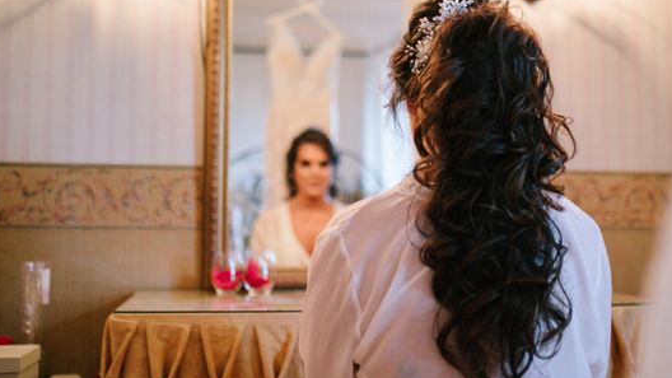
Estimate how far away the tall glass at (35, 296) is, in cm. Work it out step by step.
Edges: (36, 261), (35, 342)
Actual span: about 24.8 cm
Span in the image = sqrt((36 - 35)^2 + (342 - 261)^2) = 81 px
Focal length: about 790 px
Distance from the camera = focal length * actual span / span in the image = 790 * 24.8 / 81 = 241.9 cm
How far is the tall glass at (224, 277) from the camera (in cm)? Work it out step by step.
Edges: (228, 254), (228, 295)
Actual span: about 13.0 cm
Span in the image = 295 - 254 = 41 px
Distance from the camera = focal length * actual span / span in the image = 790 * 13.0 / 41 = 250.5 cm
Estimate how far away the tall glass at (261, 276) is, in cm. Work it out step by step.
Edges: (263, 251), (260, 295)
Actual span: about 14.0 cm
Span in the image = sqrt((263 - 260)^2 + (295 - 251)^2) = 44 px
Distance from the camera = focal length * actual span / span in the image = 790 * 14.0 / 44 = 251.4 cm
